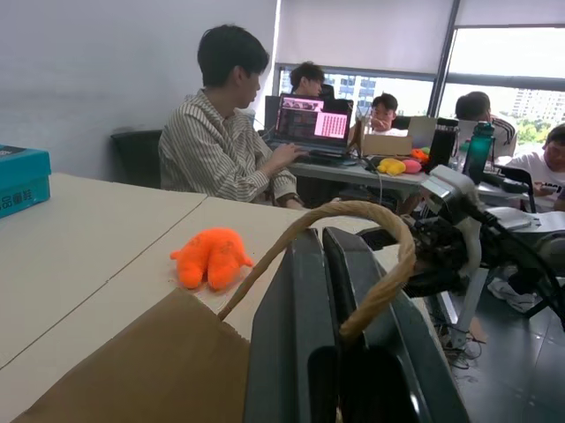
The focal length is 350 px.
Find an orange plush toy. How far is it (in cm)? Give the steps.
Pixel: (214, 253)
Opposite edges: (181, 282), (241, 239)
Size in pixels = √((241 - 181)² + (282 - 239)²) = 74 px
Real size ≈ 10.5 cm
Distance from the camera = focal length · real size / size in pixels = 350 · 10.5 / 74 = 49.7 cm
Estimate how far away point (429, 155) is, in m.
1.24
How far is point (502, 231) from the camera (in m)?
0.31
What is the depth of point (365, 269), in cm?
7.1
